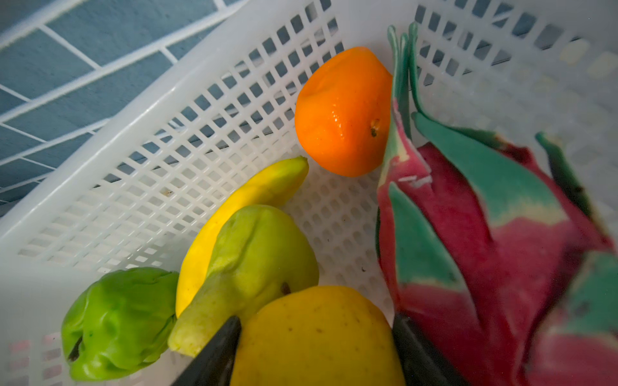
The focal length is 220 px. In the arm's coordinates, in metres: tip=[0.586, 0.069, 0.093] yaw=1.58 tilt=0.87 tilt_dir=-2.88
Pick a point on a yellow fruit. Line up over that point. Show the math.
Yellow fruit: at (317, 334)
Spot straight below the gripper: (312, 322)
Error right in the image ≈ 0.007 m
Error up in the image ≈ -0.001 m
Image right, in the arm's axes = (cos(yaw), sin(yaw)) = (cos(1.58), sin(1.58)) = (-0.009, 1.000)
Image up, in the arm's axes = (-sin(yaw), cos(yaw)) = (-1.000, -0.009)
Move = error right × image right + error up × image up = 0.007 × (-0.009, 1.000) + (-0.001) × (-1.000, -0.009) = (0.001, 0.007) m
Goal = tip + move = (0.586, 0.069) + (0.001, 0.007) = (0.587, 0.076) m
Length of the move = √(0.001² + 0.007²) = 0.007 m
Lined up to begin with (within 0.02 m)? 0.007 < 0.02, so yes
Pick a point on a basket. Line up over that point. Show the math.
Basket: at (134, 151)
Spot straight below the gripper: (312, 322)
Error right in the image ≈ -0.117 m
Error up in the image ≈ 0.091 m
Image right, in the arm's axes = (cos(yaw), sin(yaw)) = (cos(1.58), sin(1.58)) = (-0.009, 1.000)
Image up, in the arm's axes = (-sin(yaw), cos(yaw)) = (-1.000, -0.009)
Move = error right × image right + error up × image up = -0.117 × (-0.009, 1.000) + 0.091 × (-1.000, -0.009) = (-0.090, -0.118) m
Goal = tip + move = (0.586, 0.069) + (-0.090, -0.118) = (0.496, -0.049) m
Length of the move = √((-0.090)² + (-0.118)²) = 0.148 m
Lined up to begin with (within 0.02 m)? 0.148 ≥ 0.02, so no
